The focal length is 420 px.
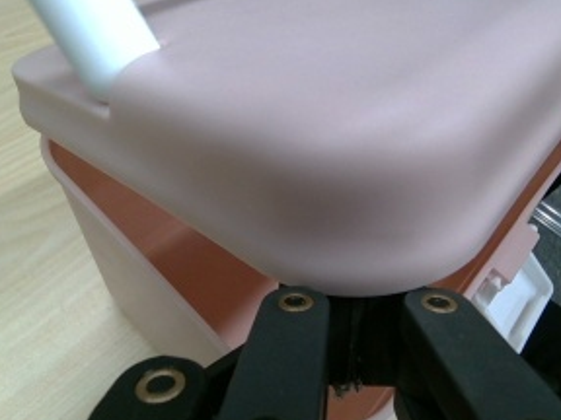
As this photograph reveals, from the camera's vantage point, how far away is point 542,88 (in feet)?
0.301

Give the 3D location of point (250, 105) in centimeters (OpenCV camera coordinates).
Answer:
(-0.6, -2.0, 8.0)

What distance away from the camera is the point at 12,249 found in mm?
265

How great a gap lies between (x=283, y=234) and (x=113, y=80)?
5.3 cm

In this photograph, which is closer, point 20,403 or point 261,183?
point 261,183

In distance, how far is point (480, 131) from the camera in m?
0.075

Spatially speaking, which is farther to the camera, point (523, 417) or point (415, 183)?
point (415, 183)

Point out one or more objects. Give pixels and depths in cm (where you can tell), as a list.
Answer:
- lid [351,129]: 7.3 cm
- box [135,275]

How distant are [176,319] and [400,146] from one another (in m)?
0.106

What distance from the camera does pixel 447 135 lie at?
0.072 metres

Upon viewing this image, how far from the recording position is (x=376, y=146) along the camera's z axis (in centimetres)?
7.0

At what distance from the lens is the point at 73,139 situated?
12.3 centimetres

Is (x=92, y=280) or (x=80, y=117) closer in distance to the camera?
(x=80, y=117)

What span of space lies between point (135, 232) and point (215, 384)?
20.8 cm

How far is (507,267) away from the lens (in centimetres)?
15.8

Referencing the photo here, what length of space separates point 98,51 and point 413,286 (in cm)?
8.2

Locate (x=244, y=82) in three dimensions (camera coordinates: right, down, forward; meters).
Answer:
(-0.007, -0.026, 0.087)

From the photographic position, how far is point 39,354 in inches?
9.18
